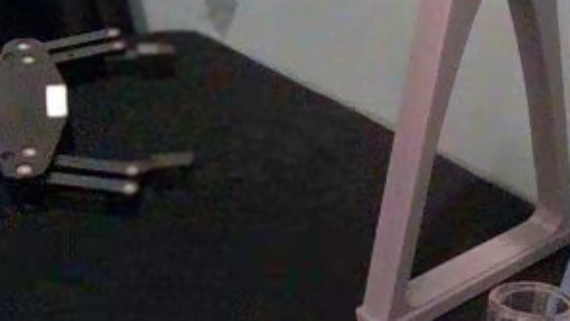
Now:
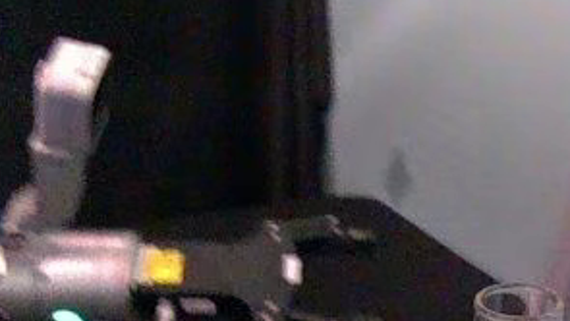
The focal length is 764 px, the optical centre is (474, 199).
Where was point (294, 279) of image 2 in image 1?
[61, 114]
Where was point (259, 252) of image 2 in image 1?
[5, 82]
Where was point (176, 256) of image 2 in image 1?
out of view
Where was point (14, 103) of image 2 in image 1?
out of view
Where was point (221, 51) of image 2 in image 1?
out of view
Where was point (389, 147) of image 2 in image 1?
out of view
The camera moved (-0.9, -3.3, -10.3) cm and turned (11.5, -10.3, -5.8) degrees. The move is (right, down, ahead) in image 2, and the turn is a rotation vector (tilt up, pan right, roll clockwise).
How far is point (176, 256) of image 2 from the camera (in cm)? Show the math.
Same point in image 1: out of view, so can't triangulate
Depth ≈ 47.0 cm
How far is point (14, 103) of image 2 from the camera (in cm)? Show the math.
Same point in image 1: out of view, so can't triangulate
Depth ≈ 90.7 cm
